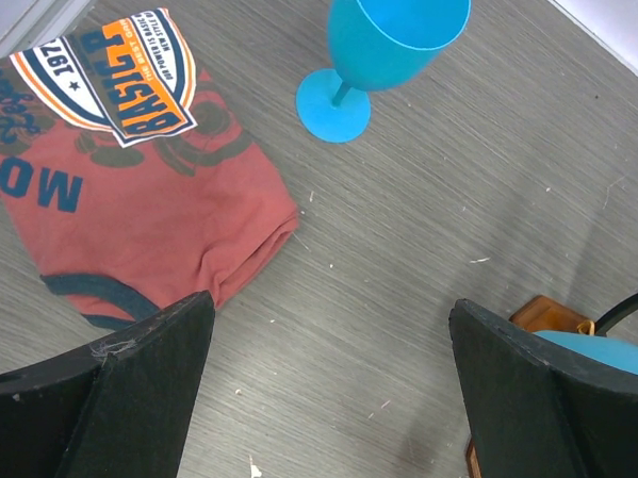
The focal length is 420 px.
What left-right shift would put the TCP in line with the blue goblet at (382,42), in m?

Around 0.029 m to the right.

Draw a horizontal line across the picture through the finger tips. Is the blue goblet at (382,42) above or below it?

In the picture, the blue goblet at (382,42) is above the finger tips.

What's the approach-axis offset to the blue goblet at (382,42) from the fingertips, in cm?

17.1 cm or so.

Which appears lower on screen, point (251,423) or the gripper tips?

Point (251,423) is lower in the camera image.

